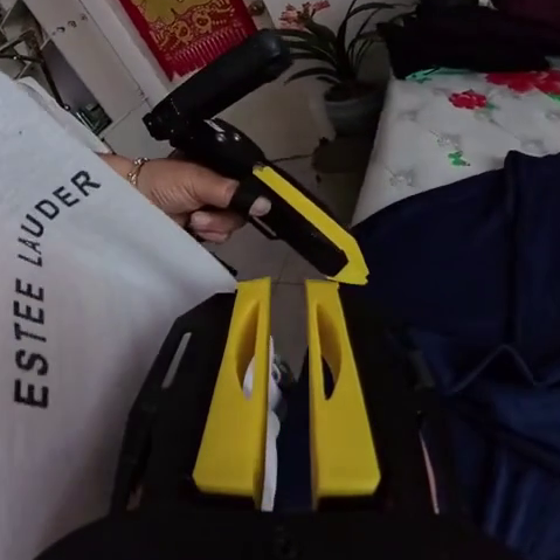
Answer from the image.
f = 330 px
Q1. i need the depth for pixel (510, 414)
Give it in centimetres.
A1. 27.4

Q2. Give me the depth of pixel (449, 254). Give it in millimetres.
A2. 415

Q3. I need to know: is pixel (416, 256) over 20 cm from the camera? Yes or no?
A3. yes

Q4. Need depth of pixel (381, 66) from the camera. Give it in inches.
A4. 57.6

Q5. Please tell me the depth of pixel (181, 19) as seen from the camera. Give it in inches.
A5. 71.5

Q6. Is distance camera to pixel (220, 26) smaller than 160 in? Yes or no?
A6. yes

